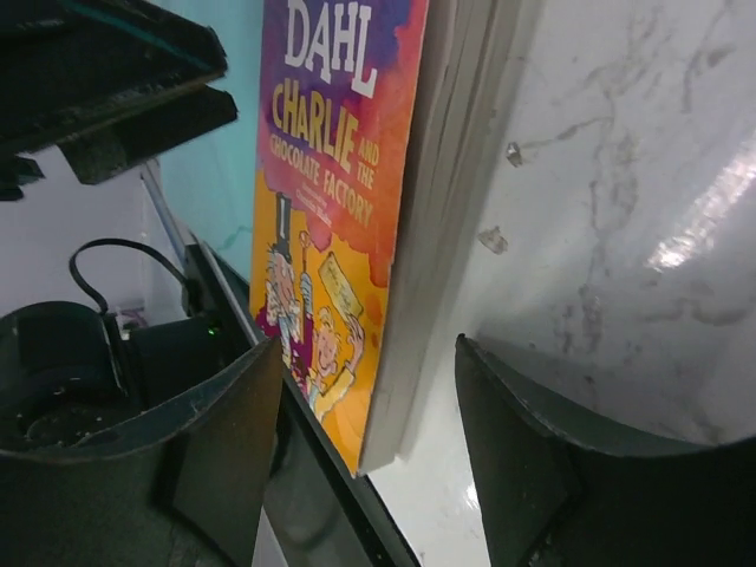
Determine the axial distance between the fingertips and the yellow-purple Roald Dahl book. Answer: 2.8 inches
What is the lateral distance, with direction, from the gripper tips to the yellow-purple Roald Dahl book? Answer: Left: 0.4 inches
